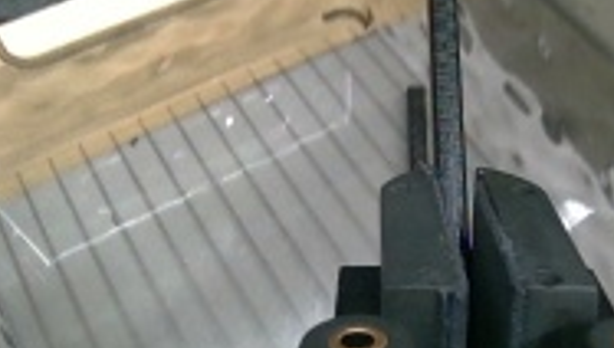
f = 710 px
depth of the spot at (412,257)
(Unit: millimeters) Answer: 82 mm
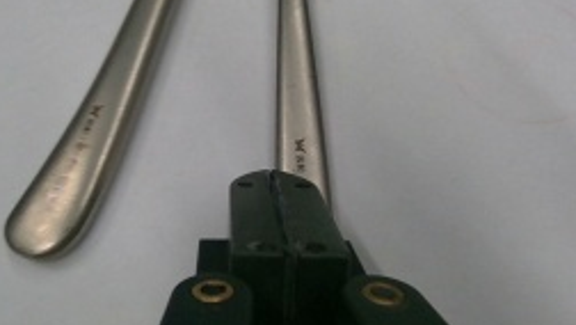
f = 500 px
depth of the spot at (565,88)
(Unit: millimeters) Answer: 129 mm
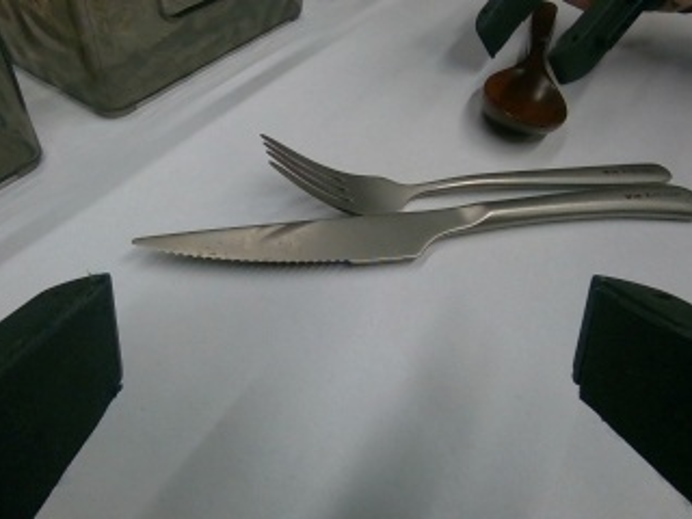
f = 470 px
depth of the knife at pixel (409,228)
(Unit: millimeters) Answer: 171 mm
